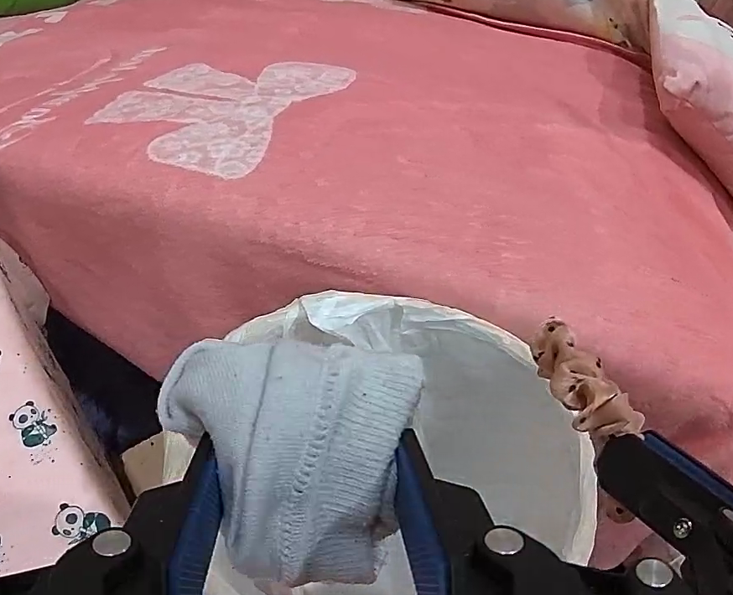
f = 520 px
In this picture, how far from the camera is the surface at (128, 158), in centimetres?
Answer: 40.1 cm.
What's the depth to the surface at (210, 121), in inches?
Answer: 18.1 in.
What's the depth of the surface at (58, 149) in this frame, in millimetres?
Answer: 415 mm.
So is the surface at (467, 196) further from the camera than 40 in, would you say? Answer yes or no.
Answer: No.
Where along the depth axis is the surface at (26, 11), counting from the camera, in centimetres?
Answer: 83.4 cm.
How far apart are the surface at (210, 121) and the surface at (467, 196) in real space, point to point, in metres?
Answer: 0.249 m.
